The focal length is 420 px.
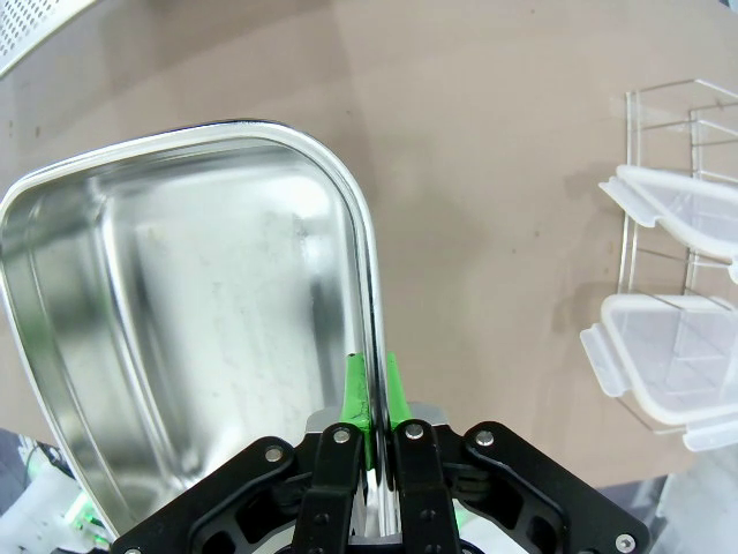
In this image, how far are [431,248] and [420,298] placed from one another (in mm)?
45

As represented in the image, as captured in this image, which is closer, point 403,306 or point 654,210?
point 654,210

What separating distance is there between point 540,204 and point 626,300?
4.56 inches

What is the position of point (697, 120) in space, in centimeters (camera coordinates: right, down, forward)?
(34.1, -17.2, 31.5)

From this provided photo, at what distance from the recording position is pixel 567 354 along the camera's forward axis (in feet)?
1.242

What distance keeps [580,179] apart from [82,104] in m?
0.496

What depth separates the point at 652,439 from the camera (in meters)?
0.402

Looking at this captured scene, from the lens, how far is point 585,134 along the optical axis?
0.330 metres

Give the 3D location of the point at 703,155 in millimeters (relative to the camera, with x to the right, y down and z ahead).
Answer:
(352, -138, 324)

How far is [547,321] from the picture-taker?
0.371m

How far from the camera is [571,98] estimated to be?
0.323 meters

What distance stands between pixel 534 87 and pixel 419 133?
0.376ft

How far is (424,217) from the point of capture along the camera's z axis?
35.3 centimetres

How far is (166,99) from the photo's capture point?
1.091 feet

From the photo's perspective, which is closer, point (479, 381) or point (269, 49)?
point (269, 49)

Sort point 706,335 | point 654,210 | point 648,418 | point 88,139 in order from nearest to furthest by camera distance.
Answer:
point 654,210 → point 706,335 → point 88,139 → point 648,418

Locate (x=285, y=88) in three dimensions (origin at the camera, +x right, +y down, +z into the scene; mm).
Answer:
(-72, -170, 330)

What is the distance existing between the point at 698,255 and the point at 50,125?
2.333ft

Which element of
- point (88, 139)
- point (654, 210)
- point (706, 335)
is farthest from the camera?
point (88, 139)

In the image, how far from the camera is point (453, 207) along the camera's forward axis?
0.350 metres

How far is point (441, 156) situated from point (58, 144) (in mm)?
394

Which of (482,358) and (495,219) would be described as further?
(482,358)

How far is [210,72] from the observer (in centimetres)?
32.7
